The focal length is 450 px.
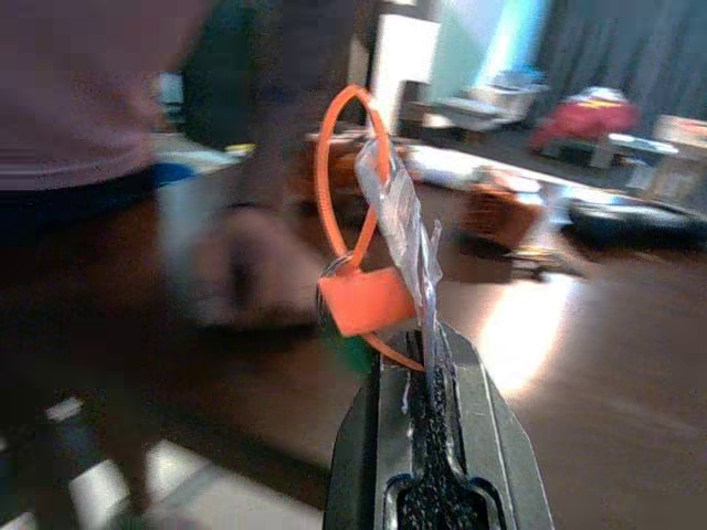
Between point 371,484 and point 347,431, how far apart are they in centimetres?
1.2

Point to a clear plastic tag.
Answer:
(403, 226)

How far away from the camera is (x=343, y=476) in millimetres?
67

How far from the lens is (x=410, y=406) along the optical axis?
7.7 cm

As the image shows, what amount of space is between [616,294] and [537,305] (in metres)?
0.095

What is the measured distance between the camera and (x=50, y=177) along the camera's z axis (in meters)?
0.437

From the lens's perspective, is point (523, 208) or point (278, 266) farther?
point (523, 208)

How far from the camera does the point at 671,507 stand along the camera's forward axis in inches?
9.34

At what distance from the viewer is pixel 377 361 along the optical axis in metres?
0.086

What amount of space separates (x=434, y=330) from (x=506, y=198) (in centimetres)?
38.2

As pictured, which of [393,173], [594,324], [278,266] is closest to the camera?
[393,173]

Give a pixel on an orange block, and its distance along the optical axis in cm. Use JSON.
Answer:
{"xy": [365, 301], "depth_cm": 9.2}

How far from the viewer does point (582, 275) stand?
0.465 meters

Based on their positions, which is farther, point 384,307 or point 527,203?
point 527,203

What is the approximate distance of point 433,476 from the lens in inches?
2.64

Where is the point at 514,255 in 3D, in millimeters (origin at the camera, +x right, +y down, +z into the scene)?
(172, -9, 497)

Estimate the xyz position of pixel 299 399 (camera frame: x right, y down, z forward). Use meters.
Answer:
(-0.035, 0.080, 0.266)

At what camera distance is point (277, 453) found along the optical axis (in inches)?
9.53

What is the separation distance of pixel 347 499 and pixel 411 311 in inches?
1.53
